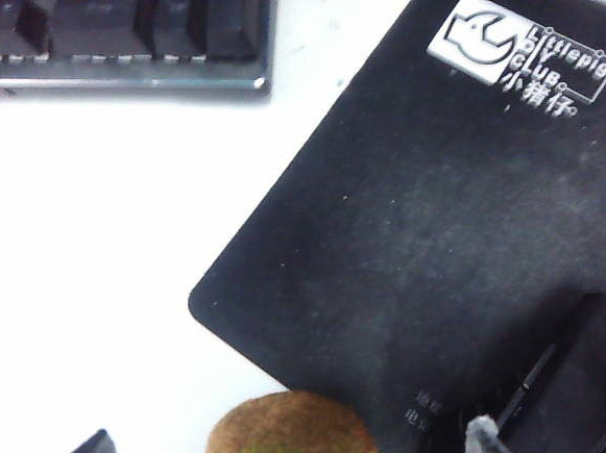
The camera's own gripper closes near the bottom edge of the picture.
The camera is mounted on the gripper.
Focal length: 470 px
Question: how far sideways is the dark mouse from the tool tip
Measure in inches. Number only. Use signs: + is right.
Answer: 3.4

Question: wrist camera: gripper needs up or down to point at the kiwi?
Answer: down

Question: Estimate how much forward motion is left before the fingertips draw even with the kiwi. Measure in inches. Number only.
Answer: 0.9

